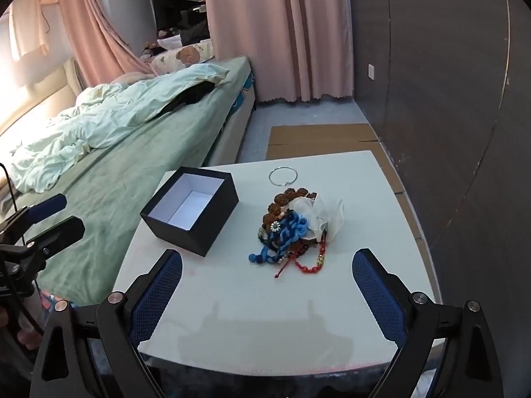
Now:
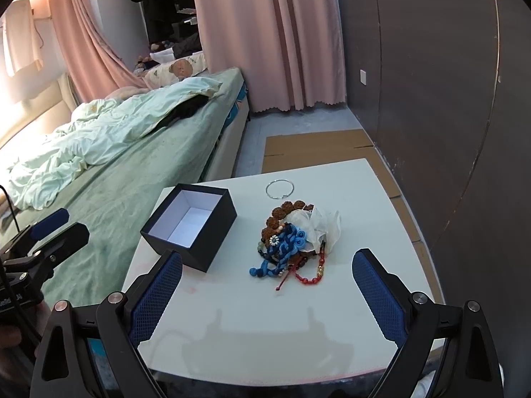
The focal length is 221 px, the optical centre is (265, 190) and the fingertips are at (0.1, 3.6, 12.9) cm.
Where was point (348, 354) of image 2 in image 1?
[348, 348]
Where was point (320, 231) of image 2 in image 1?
[323, 219]
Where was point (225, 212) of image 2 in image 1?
[227, 196]
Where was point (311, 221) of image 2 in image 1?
[313, 208]
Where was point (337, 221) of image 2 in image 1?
[340, 210]
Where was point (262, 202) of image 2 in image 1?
[265, 188]
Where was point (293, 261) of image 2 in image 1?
[294, 249]
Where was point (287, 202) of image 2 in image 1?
[290, 189]
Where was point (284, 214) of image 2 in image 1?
[287, 200]
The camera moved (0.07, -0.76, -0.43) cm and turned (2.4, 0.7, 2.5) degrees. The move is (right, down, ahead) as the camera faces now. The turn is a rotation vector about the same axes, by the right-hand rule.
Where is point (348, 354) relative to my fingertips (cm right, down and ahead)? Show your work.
Match in image 1: (348, 348)
Lens distortion: too large to triangulate
Depth by eye ≈ 17.4 cm
Right of the camera ≈ 8.7 cm
Down from the camera ≈ 17.3 cm
Offset = (right, down, depth) - fingertips = (8.7, 17.3, 17.4) - (0.1, 3.6, 12.9) = (8.6, 13.7, 4.5) cm
Between the fingers? no
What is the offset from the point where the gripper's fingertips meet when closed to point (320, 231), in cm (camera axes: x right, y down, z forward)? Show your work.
Match in image 1: (323, 219)
Lens distortion: small
Without the rotation = (323, 219) rotated by (-2.4, -0.7, -2.5) degrees = (322, 226)
Shift in y = 226 - 231 = -5 px, too small to triangulate
Depth by eye ≈ 27.7 cm
Right of the camera ≈ 7.1 cm
Down from the camera ≈ 5.3 cm
Offset = (right, down, depth) - fingertips = (7.1, 5.3, 27.7) - (0.1, 3.6, 12.9) = (7.0, 1.7, 14.8) cm
Between the fingers? no
